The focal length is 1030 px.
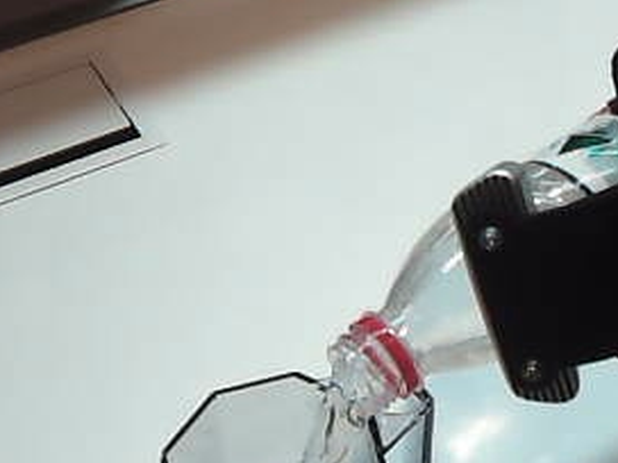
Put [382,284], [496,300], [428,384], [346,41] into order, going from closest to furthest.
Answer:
[496,300]
[428,384]
[382,284]
[346,41]

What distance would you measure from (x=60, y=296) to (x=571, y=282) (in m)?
0.350

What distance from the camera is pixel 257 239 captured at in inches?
23.51

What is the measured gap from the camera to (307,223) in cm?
60.2

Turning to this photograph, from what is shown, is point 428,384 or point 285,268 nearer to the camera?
point 428,384

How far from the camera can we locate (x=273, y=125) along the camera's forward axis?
0.670 metres

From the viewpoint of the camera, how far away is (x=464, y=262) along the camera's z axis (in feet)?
1.026

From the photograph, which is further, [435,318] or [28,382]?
[28,382]

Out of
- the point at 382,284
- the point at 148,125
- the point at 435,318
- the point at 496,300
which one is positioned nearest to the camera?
the point at 496,300

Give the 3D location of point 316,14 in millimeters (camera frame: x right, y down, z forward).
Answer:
(7, -155, 757)

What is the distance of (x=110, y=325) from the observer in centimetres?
56.1

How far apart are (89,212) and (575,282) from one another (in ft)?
1.266

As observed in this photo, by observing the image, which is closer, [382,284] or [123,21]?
[382,284]

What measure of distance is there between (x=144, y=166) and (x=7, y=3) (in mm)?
161

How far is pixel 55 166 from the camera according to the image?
0.661 m

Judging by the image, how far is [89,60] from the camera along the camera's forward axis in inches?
29.12

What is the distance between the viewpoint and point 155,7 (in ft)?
2.561

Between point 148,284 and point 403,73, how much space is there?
0.232m

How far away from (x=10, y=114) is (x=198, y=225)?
174mm

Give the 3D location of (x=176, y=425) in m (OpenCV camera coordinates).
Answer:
(-0.065, 0.095, 0.510)

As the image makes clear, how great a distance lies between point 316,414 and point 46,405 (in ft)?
0.613

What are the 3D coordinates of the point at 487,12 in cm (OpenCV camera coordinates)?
(12.7, -15.6, 73.7)

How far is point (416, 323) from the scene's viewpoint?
0.335 metres
